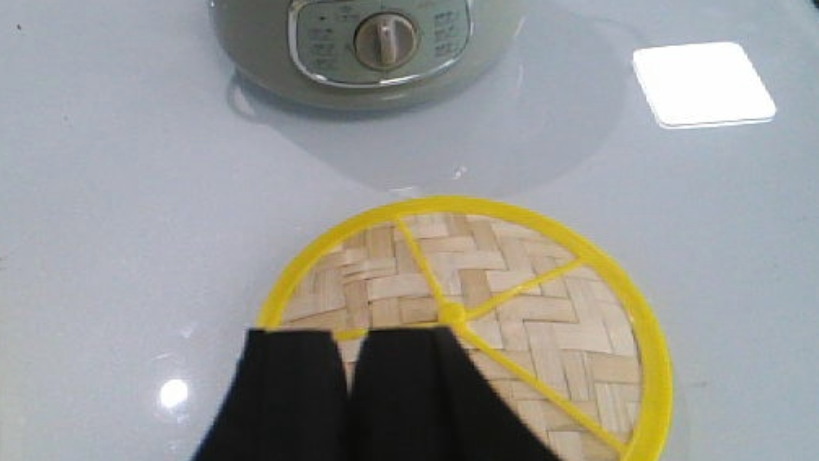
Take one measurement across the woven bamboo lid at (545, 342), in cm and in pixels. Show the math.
True size ~ 21.0 cm
Endpoints: (319, 237), (669, 400)
Size in the image = sqrt((669 - 319)**2 + (400 - 237)**2) = 386 px
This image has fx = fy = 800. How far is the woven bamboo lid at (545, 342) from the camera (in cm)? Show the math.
Depth = focal length * true size / size in the image = 800 * 21.0 / 386 = 43.5 cm
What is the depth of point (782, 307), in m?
0.457
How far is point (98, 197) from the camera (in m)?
0.557
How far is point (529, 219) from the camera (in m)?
0.489
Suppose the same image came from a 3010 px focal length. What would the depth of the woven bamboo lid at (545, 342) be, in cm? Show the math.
Depth = focal length * true size / size in the image = 3010 * 21.0 / 386 = 163.8 cm
